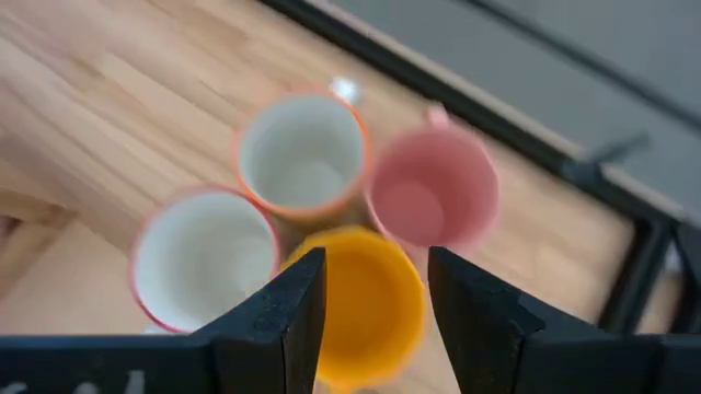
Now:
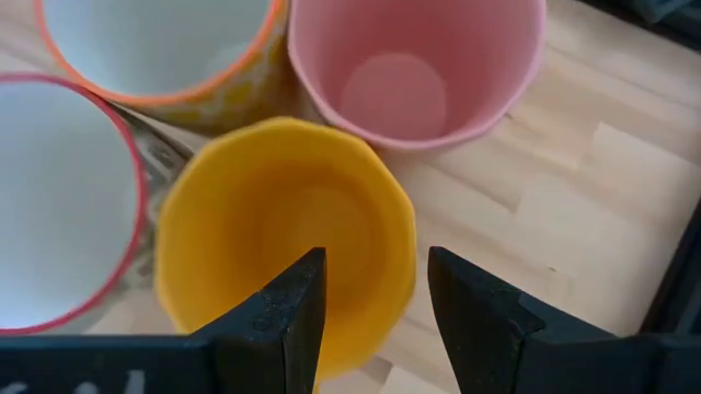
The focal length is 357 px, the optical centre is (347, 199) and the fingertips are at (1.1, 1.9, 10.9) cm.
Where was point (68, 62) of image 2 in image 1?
[246, 185]
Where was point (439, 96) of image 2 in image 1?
[438, 214]
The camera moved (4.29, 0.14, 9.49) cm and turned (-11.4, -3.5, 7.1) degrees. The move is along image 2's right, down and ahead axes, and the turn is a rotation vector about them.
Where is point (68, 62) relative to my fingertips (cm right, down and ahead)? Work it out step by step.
In image 1: (246, 185)
Lens distortion: small
With the camera's turn undone = (246, 185) rotated by (11.4, 3.5, -7.1) degrees = (262, 125)
Parallax in x = 262 - 68 = 194 px
Pixels from centre = 262 - 347 = -85 px
Depth = (focal length · move right - pixels from centre · move ahead) / parallax = (357 · 4.29 - (-85) · 9.49) / 194 = (1531.53 - (-806.65)) / 194 = 2338.18 / 194 = 12.1 cm
Right of the camera ≈ -9.6 cm
Down from the camera ≈ -4.7 cm
From the fingertips = (right, down, depth) - fingertips = (-9.6, -4.7, 12.1) - (1.1, 1.9, 10.9) = (-10.7, -6.6, 1.2) cm
Between the fingers? no
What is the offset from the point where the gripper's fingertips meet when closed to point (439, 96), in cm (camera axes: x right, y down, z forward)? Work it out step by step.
In image 1: (438, 214)
Lens distortion: small
With the camera's turn undone = (438, 214) rotated by (11.4, 3.5, -7.1) degrees = (460, 129)
Parallax in y = 129 - 96 = 33 px
Pixels from centre = 129 - 199 = -70 px
Depth = (focal length · move down - pixels from centre · move ahead) / parallax = (357 · 0.14 - (-70) · 9.49) / 33 = (49.98 - (-664.3)) / 33 = 714.28 / 33 = 21.6 cm
Right of the camera = (x - centre x) · depth / focal length = (439 - 347) · 21.6 / 357 = 5.6 cm
Down from the camera = (y - centre y) · depth / focal length = (96 - 199) · 21.6 / 357 = -6.2 cm
From the fingertips = (right, down, depth) - fingertips = (5.6, -6.2, 21.6) - (1.1, 1.9, 10.9) = (4.5, -8.1, 10.7) cm
Between the fingers? no
